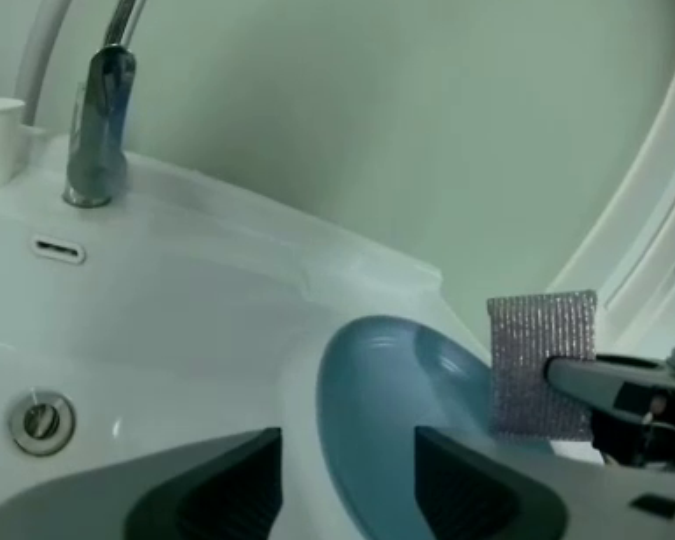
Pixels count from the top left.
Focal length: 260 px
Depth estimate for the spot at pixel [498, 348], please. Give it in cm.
18.2 cm
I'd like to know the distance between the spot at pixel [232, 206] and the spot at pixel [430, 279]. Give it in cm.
34.6 cm
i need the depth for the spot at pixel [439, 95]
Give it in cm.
42.7 cm
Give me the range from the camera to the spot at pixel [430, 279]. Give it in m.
0.463 m
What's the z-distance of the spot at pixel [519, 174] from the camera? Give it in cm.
56.5 cm
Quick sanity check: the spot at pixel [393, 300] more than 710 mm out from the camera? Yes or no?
no
